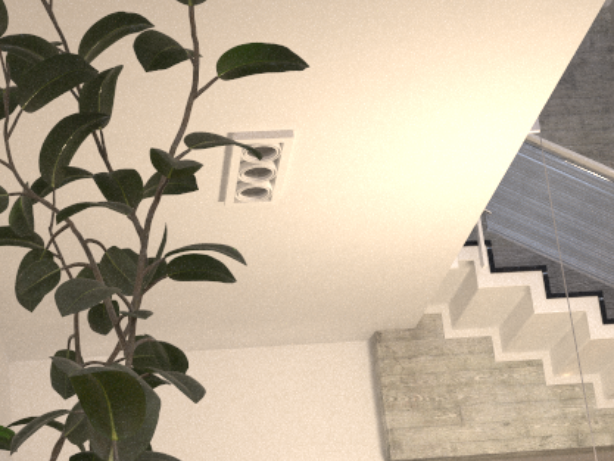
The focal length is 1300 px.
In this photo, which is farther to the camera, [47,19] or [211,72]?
[211,72]

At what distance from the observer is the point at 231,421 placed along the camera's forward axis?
7851 mm

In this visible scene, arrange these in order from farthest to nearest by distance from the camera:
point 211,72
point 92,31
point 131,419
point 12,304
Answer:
point 12,304
point 211,72
point 92,31
point 131,419

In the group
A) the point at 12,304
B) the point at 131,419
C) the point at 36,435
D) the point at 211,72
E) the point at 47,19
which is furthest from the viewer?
the point at 36,435

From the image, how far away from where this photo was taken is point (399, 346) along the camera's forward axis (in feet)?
26.2

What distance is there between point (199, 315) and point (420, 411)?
4.86ft

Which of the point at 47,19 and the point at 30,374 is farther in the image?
the point at 30,374

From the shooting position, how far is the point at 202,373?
796cm

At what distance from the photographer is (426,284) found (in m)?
7.41

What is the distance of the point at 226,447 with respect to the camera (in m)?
7.78

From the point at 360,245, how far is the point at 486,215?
981mm

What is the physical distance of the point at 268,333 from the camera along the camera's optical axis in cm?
787

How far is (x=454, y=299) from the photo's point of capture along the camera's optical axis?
7986 millimetres

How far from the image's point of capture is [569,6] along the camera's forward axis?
16.3ft

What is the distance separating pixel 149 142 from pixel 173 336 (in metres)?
2.41

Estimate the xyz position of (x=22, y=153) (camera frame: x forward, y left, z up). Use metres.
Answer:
(5.51, 1.19, 0.32)

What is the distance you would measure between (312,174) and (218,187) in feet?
1.42

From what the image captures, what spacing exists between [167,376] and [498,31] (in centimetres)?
303

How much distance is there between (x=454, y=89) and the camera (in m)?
5.44

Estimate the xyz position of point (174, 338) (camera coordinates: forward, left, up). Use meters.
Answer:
(7.76, 0.79, -0.64)

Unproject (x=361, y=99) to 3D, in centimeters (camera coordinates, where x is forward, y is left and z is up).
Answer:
(542, -22, 52)

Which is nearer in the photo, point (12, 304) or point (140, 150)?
point (140, 150)

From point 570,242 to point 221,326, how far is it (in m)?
2.04
